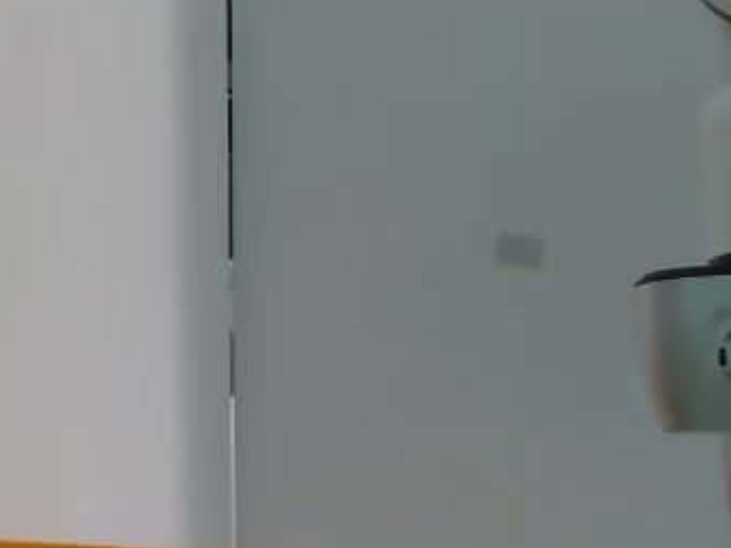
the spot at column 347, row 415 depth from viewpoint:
34.1 inches.
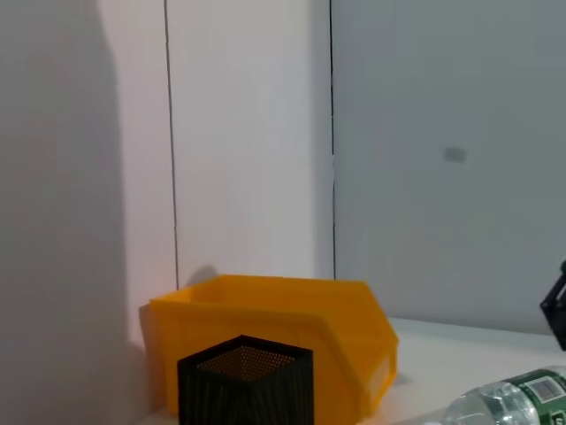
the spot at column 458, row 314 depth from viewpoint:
33.1 inches.
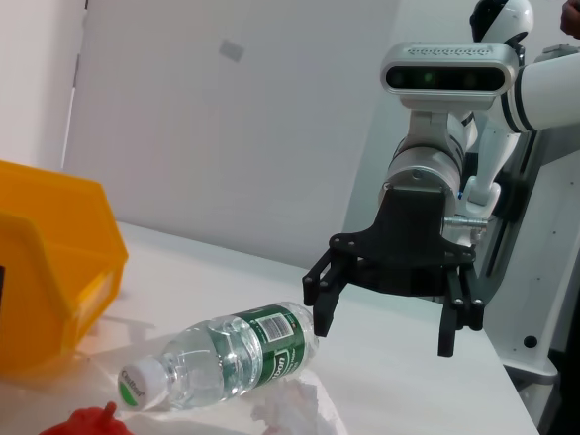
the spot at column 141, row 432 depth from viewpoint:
15.6 inches.
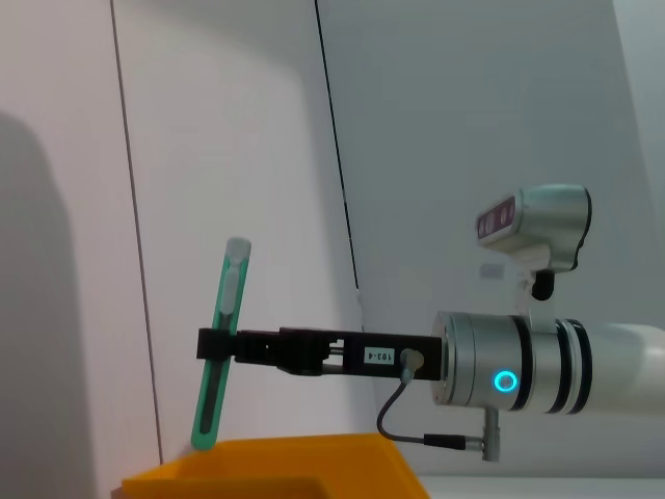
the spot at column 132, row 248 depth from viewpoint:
23.4 inches.
